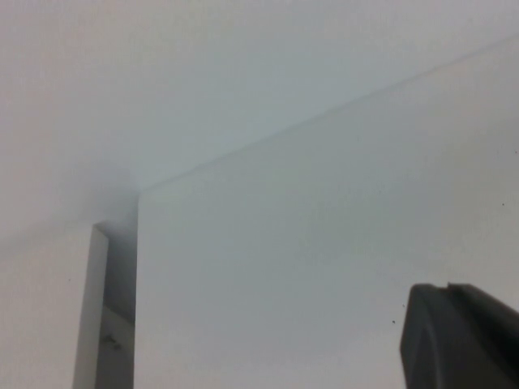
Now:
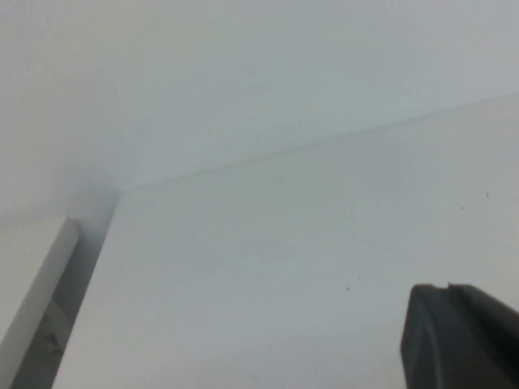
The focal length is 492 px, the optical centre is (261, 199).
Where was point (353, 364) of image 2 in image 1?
out of view
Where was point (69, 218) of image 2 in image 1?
[94, 225]
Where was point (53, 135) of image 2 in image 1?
[55, 155]
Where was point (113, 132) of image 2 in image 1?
[116, 140]
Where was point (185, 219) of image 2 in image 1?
[211, 227]
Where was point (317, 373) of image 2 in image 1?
out of view
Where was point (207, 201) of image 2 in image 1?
[229, 201]
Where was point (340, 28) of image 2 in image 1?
out of view
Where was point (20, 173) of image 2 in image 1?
[33, 194]
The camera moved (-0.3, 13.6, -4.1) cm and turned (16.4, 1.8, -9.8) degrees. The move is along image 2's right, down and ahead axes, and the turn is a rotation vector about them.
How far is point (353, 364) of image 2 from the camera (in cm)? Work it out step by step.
Match in image 1: out of view, so can't triangulate
Depth ~ 31.1 cm
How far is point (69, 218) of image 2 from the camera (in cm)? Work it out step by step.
Match in image 1: (94, 225)
Lens distortion: small
Without the rotation = (94, 225) rotated by (-16.4, -1.8, 9.8) degrees = (53, 340)
Parallax in y = 340 - 218 = 122 px
Pixels from centre = 340 - 199 = 141 px
Depth = (focal length * move down - pixels from centre * move ahead) / parallax = (492 * 13.6 - 141 * (-4.1)) / 122 = (6691.2 - (-578.1)) / 122 = 7269.3 / 122 = 59.6 cm
